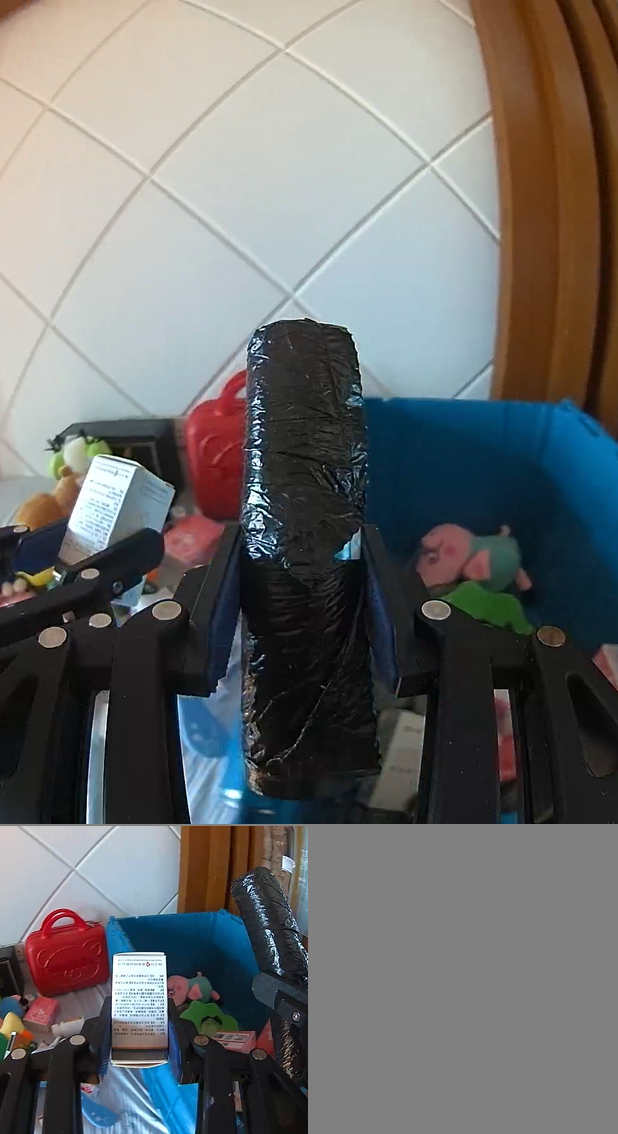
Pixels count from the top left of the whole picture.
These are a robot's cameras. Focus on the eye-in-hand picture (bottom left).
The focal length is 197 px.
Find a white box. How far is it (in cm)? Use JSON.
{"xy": [139, 1008], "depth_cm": 9.7}
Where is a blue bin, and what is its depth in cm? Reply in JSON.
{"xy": [189, 941], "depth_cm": 65.0}
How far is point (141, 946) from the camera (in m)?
0.606
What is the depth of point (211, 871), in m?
0.740
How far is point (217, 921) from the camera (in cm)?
65.0
